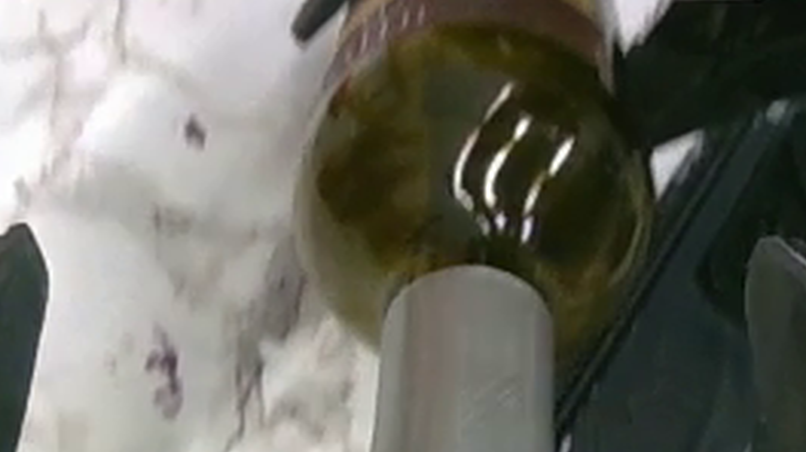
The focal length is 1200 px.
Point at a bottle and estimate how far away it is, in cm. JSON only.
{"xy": [474, 206], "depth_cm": 21.3}
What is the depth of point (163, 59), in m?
0.40
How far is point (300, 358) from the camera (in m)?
0.38
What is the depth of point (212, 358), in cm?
36.2
